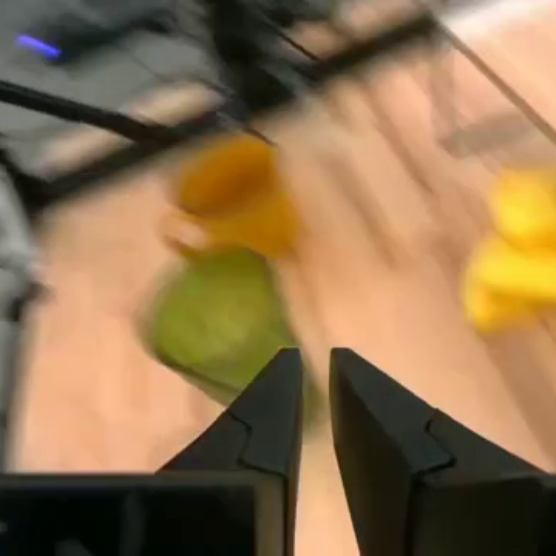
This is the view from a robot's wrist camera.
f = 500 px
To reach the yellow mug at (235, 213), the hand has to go left.
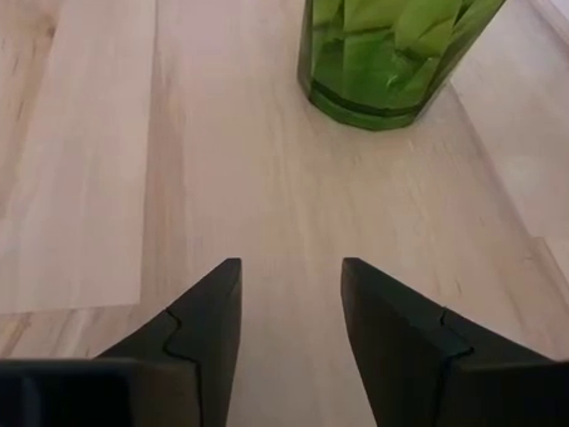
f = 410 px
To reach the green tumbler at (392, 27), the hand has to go right.
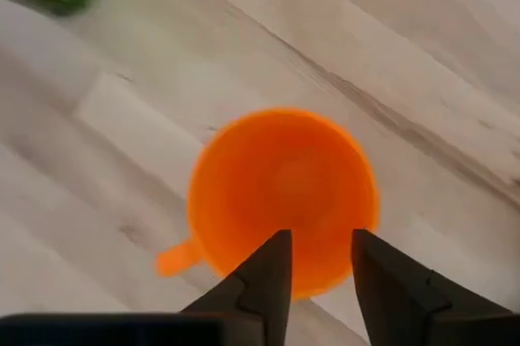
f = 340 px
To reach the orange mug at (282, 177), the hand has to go left.
